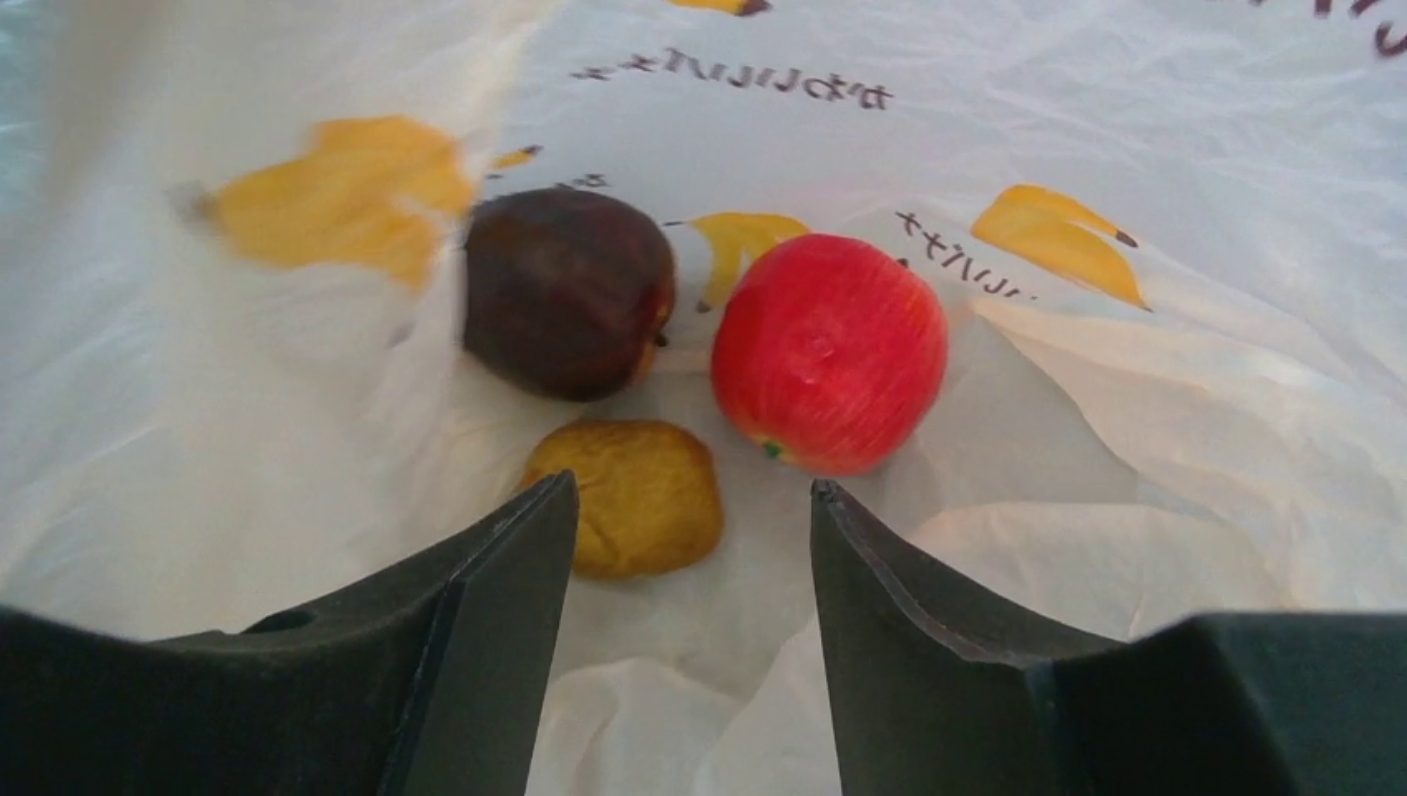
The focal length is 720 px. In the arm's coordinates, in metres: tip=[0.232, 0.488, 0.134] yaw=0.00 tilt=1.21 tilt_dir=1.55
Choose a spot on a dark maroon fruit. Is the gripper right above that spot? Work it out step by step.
Dark maroon fruit: at (564, 317)
Going straight down, the gripper lands at: (688, 547)
Gap right in the picture ≈ -0.039 m
Gap up in the picture ≈ 0.065 m
Picture right, in the arm's axes = (cos(yaw), sin(yaw)) = (cos(0.00), sin(0.00)) = (1.000, 0.000)
Picture up, in the arm's axes = (-sin(yaw), cos(yaw)) = (0.000, 1.000)
Move = gap right × picture right + gap up × picture up = -0.039 × (1.000, 0.000) + 0.065 × (0.000, 1.000) = (-0.039, 0.065) m
Target = tip + move = (0.232, 0.488) + (-0.039, 0.065) = (0.193, 0.553) m
Distance to move = √((-0.039)² + 0.065²) = 0.076 m
Lined up (within 0.02 m)? 0.076 ≥ 0.02, so no
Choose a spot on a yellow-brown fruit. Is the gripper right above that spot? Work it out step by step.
Yellow-brown fruit: at (639, 495)
Going straight down, the gripper lands at: (688, 547)
Gap right in the picture ≈ -0.017 m
Gap up in the picture ≈ 0.016 m
Picture right, in the arm's axes = (cos(yaw), sin(yaw)) = (cos(0.00), sin(0.00)) = (1.000, 0.000)
Picture up, in the arm's axes = (-sin(yaw), cos(yaw)) = (0.000, 1.000)
Move = gap right × picture right + gap up × picture up = -0.017 × (1.000, 0.000) + 0.016 × (0.000, 1.000) = (-0.017, 0.016) m
Target = tip + move = (0.232, 0.488) + (-0.017, 0.016) = (0.215, 0.504) m
Distance to move = √((-0.017)² + 0.016²) = 0.023 m
Lined up (within 0.02 m)? 0.023 ≥ 0.02, so no
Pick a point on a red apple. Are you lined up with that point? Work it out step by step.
Red apple: at (830, 352)
Going straight down, the gripper lands at: (688, 547)
Gap right in the picture ≈ 0.042 m
Gap up in the picture ≈ 0.053 m
Picture right, in the arm's axes = (cos(yaw), sin(yaw)) = (cos(0.00), sin(0.00)) = (1.000, 0.000)
Picture up, in the arm's axes = (-sin(yaw), cos(yaw)) = (0.000, 1.000)
Move = gap right × picture right + gap up × picture up = 0.042 × (1.000, 0.000) + 0.053 × (0.000, 1.000) = (0.042, 0.053) m
Target = tip + move = (0.232, 0.488) + (0.042, 0.053) = (0.274, 0.541) m
Distance to move = √(0.042² + 0.053²) = 0.068 m
Lined up (within 0.02 m)? 0.068 ≥ 0.02, so no
